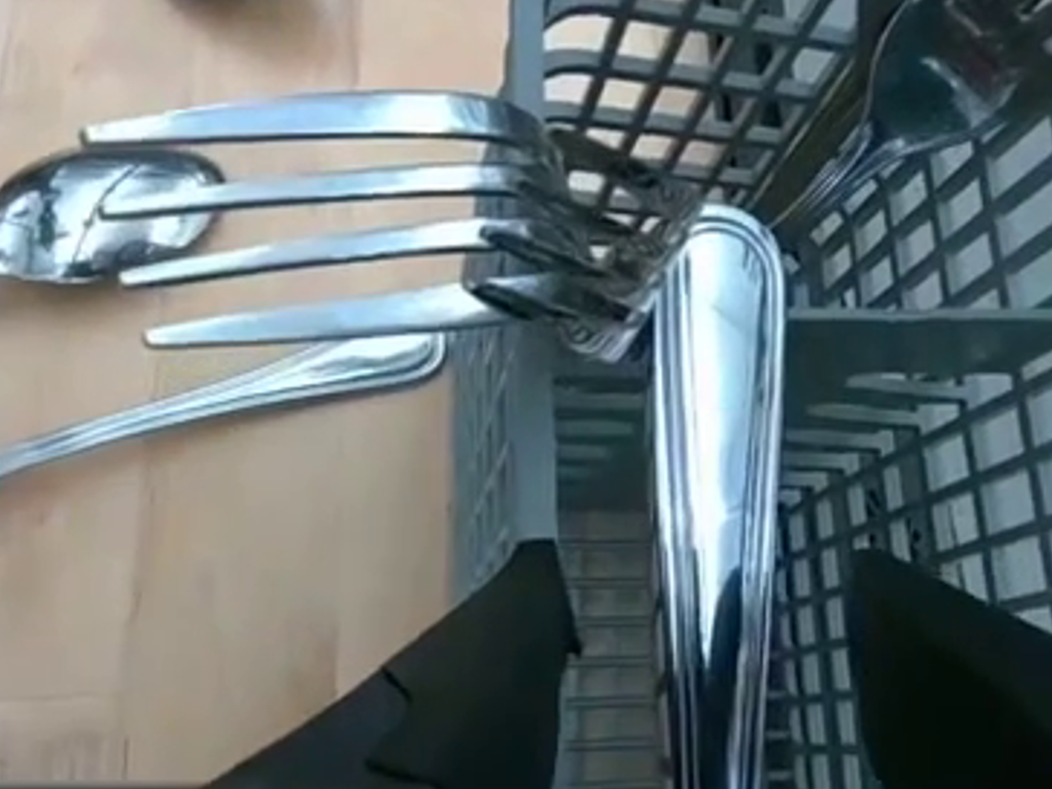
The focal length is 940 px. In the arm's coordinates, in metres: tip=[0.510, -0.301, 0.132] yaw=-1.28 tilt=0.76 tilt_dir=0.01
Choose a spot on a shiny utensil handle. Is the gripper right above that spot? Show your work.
Shiny utensil handle: at (712, 521)
Going straight down, the gripper lands at: (700, 585)
Error right in the image: about -0.001 m
Error up in the image: about 0.006 m
Image right, in the arm's axes = (cos(yaw), sin(yaw)) = (cos(-1.28), sin(-1.28)) = (0.287, -0.958)
Image up, in the arm's axes = (-sin(yaw), cos(yaw)) = (0.958, 0.287)
Move = error right * image right + error up * image up = -0.001 * (0.287, -0.958) + 0.006 * (0.958, 0.287) = (0.005, 0.003) m
Goal = tip + move = (0.510, -0.301) + (0.005, 0.003) = (0.515, -0.298) m
Length of the move = sqrt(0.005^2 + 0.003^2) = 0.006 m
Lined up (within 0.02 m)? 0.006 < 0.02, so yes
